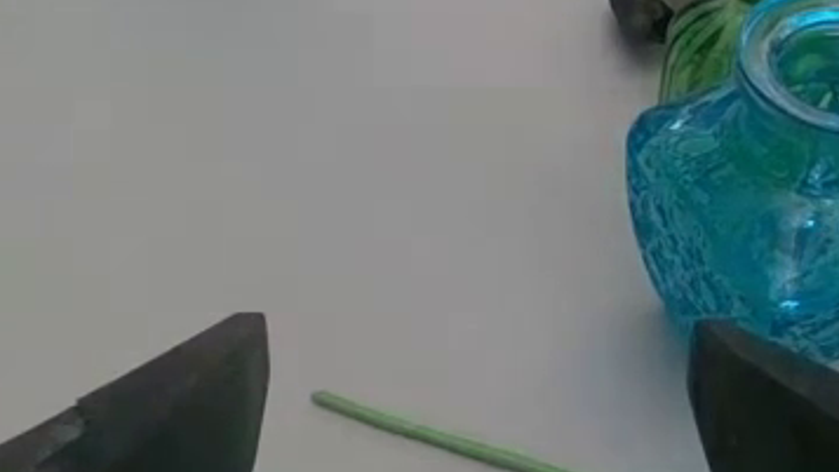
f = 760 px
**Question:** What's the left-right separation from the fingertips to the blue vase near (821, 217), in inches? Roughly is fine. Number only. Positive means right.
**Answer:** 3

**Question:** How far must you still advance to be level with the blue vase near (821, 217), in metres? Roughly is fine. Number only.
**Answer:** 0.06

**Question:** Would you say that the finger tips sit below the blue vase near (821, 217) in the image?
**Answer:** yes

